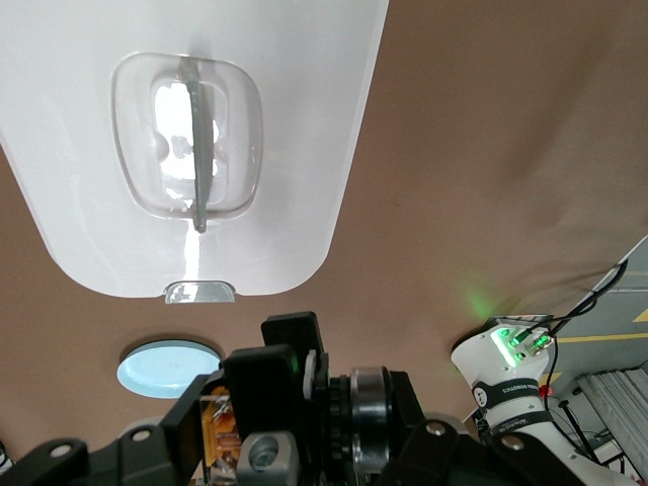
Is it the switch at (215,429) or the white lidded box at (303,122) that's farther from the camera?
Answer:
white lidded box
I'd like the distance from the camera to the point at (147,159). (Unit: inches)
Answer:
10.9
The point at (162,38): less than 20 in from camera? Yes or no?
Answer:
Yes.
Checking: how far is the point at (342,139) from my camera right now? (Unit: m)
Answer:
0.292
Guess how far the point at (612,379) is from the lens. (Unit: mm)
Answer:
3038
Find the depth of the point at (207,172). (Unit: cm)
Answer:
27.8
